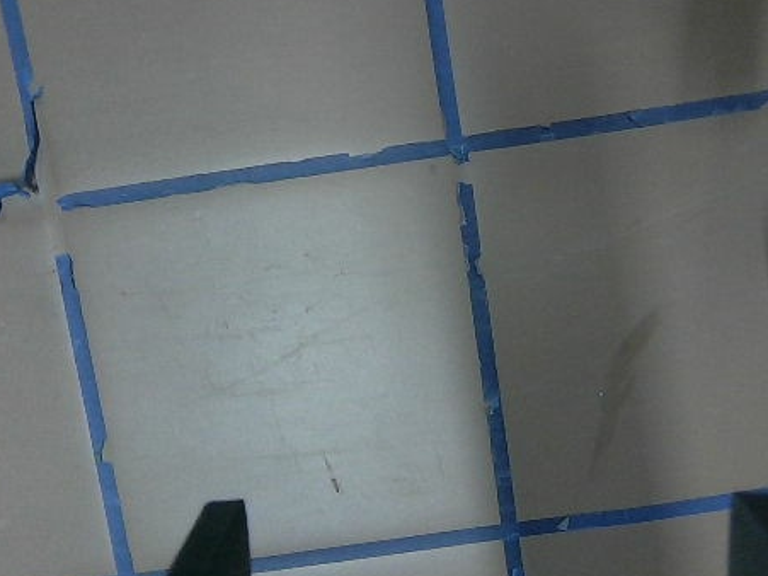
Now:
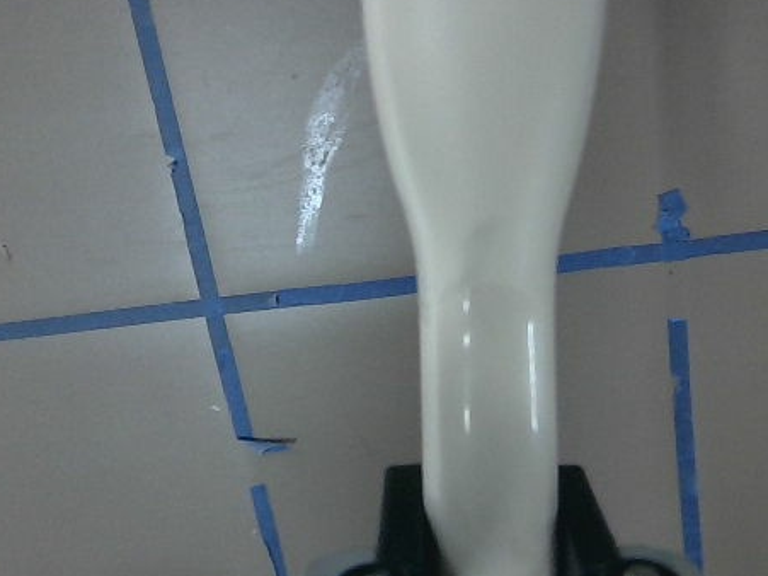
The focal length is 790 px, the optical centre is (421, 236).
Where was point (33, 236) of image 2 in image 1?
[360, 471]
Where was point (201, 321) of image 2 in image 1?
[499, 543]
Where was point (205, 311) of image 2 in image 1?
[503, 534]
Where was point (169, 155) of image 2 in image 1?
[486, 403]
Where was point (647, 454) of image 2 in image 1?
out of view
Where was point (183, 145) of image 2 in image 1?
[498, 394]
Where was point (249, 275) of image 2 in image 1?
[544, 502]
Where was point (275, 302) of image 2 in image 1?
[566, 526]
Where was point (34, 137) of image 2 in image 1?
[373, 388]
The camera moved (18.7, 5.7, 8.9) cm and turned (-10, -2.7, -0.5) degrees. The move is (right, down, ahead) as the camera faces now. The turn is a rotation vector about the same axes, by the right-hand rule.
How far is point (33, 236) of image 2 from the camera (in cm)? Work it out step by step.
Same point in image 1: (360, 471)
Lens distortion: small
Without the rotation = (360, 471) rotated by (10, 2.7, 0.5) degrees = (398, 326)
Parallax in x = 398 - 33 = 365 px
Pixels from centre = 398 - 421 = -23 px
Depth = (focal length × move right - pixels from centre × move ahead) / parallax = (790 × 18.7 - (-23) × 8.9) / 365 = (14773 - (-204.7)) / 365 = 14977.7 / 365 = 41.0 cm
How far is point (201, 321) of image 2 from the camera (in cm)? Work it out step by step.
Same point in image 1: (499, 543)
Lens distortion: small
Without the rotation = (499, 543) rotated by (10, 2.7, 0.5) degrees = (530, 395)
Parallax in x = 530 - 201 = 329 px
Pixels from centre = 530 - 421 = 109 px
Depth = (focal length × move right - pixels from centre × move ahead) / parallax = (790 × 18.7 - 109 × 8.9) / 329 = (14773 - 970.1) / 329 = 13802.9 / 329 = 42.0 cm
